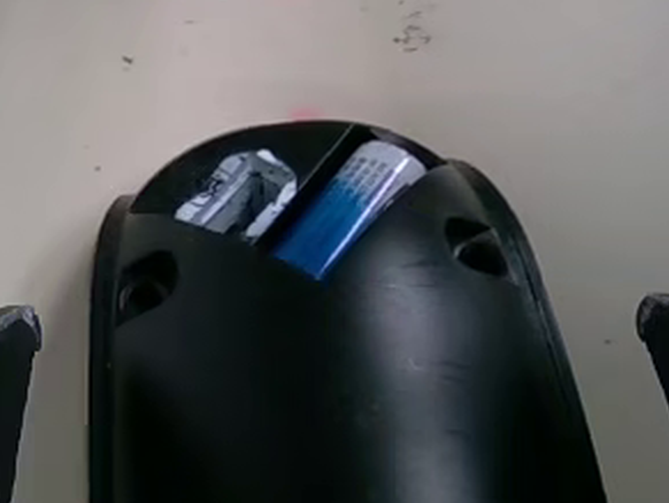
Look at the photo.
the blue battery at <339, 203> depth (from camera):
124 mm
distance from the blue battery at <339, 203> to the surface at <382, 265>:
12 mm
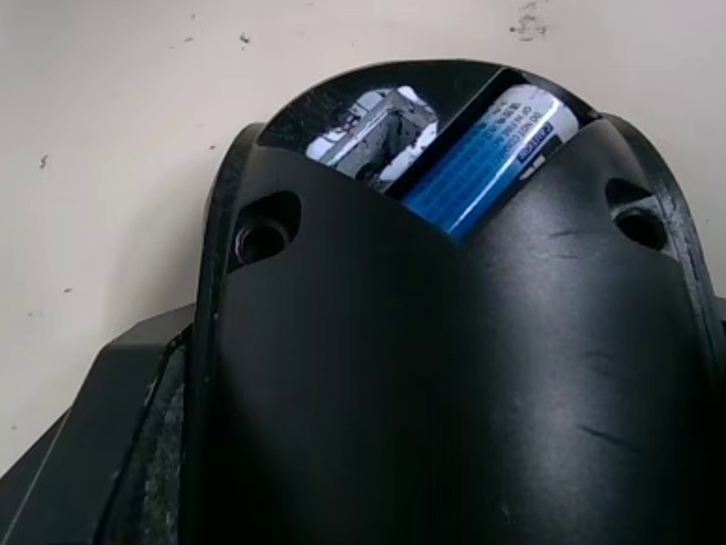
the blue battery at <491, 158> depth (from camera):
88 mm
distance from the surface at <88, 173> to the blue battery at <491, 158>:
74 mm
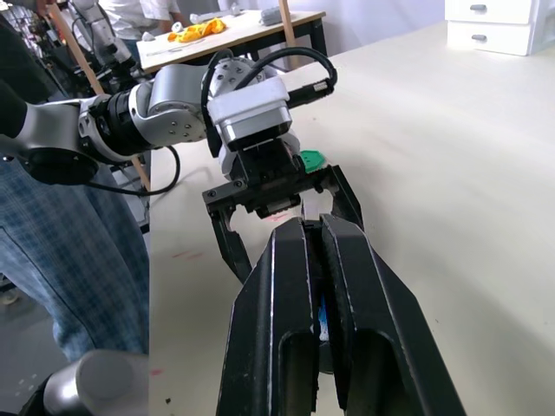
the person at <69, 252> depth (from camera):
630 mm
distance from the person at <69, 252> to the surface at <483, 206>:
665 mm
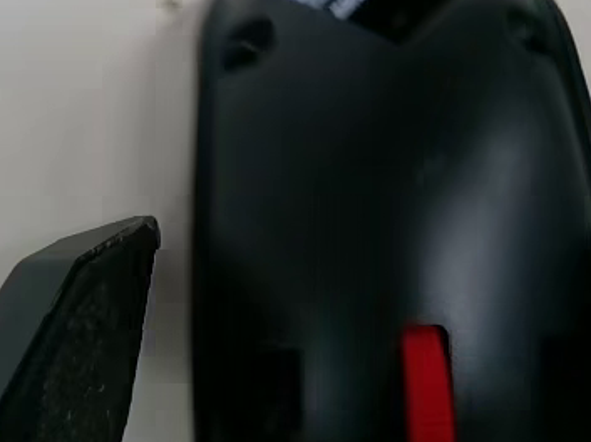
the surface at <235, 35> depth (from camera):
101 mm
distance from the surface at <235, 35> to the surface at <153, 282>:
43 mm
